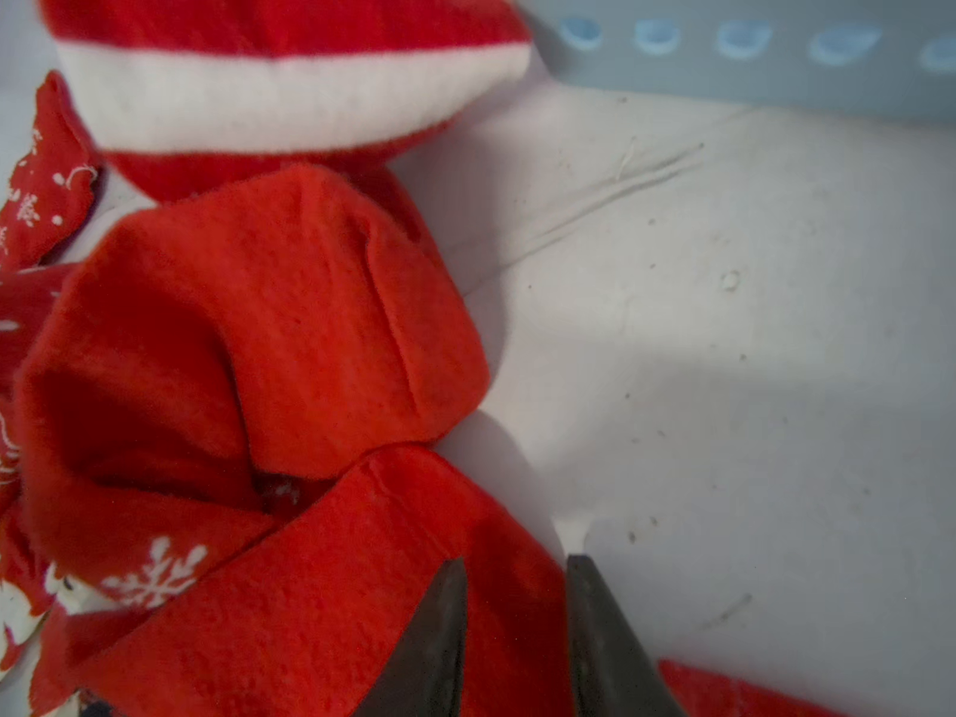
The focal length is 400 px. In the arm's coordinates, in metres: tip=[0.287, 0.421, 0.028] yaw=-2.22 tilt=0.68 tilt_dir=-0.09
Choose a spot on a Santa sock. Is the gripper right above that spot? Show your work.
Santa sock: at (218, 91)
Spot straight below the gripper: (520, 573)
Offset right in the picture ~ -0.040 m
Offset up in the picture ~ 0.093 m
Picture right, in the arm's axes = (cos(yaw), sin(yaw)) = (cos(-2.22), sin(-2.22)) = (-0.605, -0.797)
Picture up, in the arm's axes = (-sin(yaw), cos(yaw)) = (0.797, -0.605)
Move = offset right * picture right + offset up * picture up = -0.040 * (-0.605, -0.797) + 0.093 * (0.797, -0.605) = (0.098, -0.024) m
New position = tip + move = (0.287, 0.421) + (0.098, -0.024) = (0.385, 0.397) m
Distance to move = sqrt(0.098**2 + (-0.024)**2) = 0.101 m
Lined up (within 0.02 m)? 0.101 >= 0.02, so no
